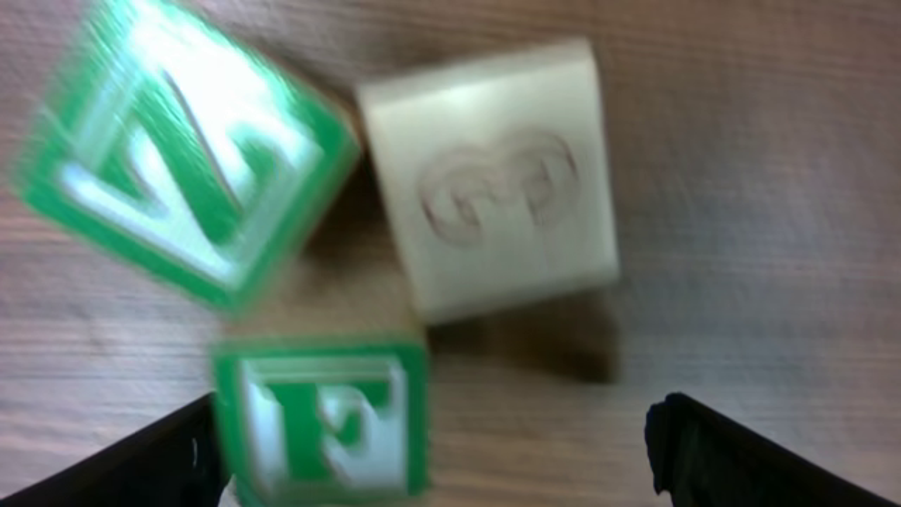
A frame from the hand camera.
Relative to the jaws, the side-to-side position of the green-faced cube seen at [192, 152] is 1 in to the left.
